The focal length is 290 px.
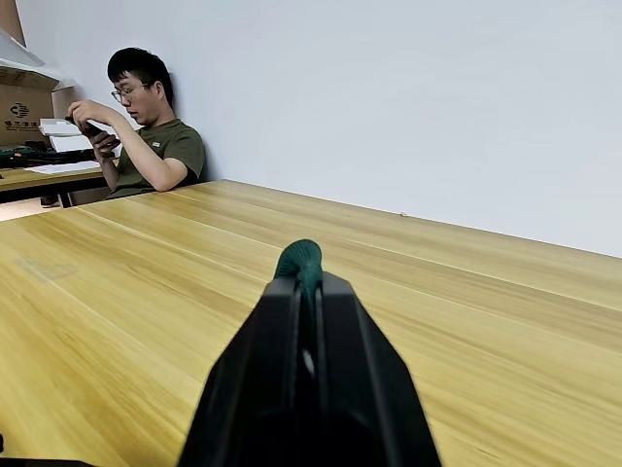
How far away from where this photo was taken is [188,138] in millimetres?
1069

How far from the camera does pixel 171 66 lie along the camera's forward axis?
1049 mm

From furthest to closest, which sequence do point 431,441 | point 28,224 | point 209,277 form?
point 28,224
point 209,277
point 431,441

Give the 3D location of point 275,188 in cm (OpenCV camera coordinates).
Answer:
(-12.4, -22.1, 100.6)

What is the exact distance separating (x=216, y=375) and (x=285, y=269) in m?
0.039

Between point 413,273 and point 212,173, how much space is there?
90.7 centimetres

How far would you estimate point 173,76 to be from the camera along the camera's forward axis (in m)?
1.062

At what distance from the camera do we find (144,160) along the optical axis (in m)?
0.922

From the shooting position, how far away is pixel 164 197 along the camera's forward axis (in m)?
0.895

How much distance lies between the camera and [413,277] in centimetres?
50.2

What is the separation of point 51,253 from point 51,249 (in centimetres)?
2.3

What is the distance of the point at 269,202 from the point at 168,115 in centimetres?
61.9

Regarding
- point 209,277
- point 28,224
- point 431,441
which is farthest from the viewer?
point 28,224

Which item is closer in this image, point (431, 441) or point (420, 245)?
point (431, 441)

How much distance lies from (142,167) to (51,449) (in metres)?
0.866

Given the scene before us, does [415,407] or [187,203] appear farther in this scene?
[187,203]

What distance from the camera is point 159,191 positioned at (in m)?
0.968

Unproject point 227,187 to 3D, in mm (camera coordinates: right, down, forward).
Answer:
(-289, -226, 1015)

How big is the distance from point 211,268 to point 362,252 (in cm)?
28.8

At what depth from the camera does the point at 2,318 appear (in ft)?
1.271

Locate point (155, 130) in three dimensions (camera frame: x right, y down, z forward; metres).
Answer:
(-0.583, -0.457, 1.106)

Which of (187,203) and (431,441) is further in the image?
(187,203)

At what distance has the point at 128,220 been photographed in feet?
2.377
